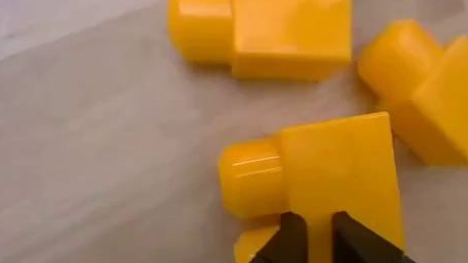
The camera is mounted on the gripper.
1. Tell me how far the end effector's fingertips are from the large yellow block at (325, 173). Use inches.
About 0.9 in from the large yellow block at (325, 173).
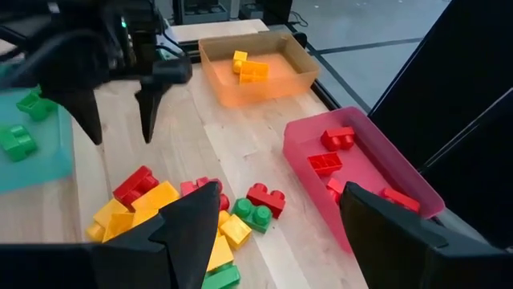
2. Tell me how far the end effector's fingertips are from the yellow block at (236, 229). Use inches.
About 11.8 in from the yellow block at (236, 229).
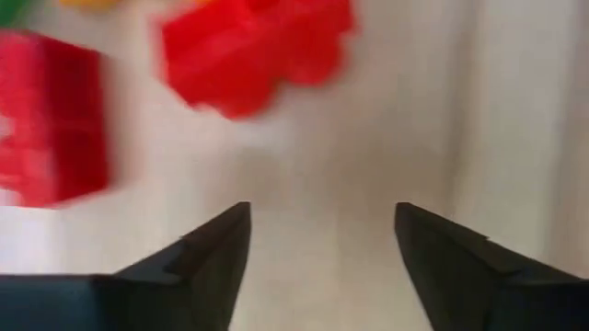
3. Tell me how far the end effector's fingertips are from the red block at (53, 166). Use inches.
About 4.1 in from the red block at (53, 166).
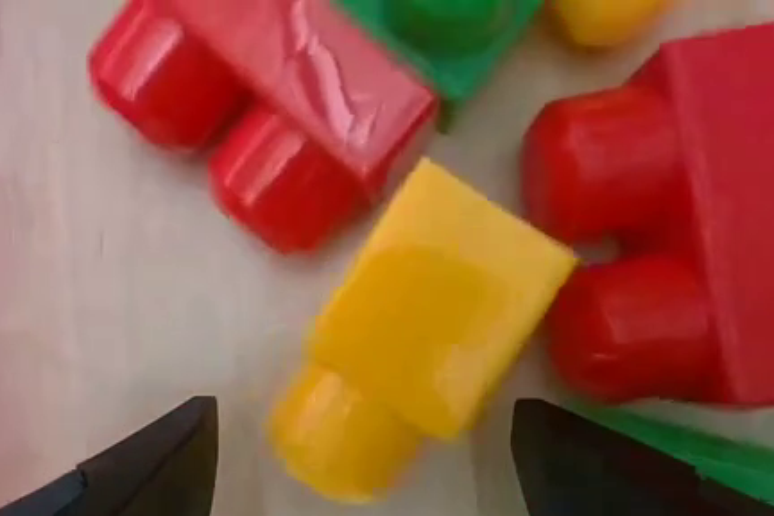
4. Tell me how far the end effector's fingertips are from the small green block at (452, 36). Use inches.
About 2.8 in from the small green block at (452, 36).
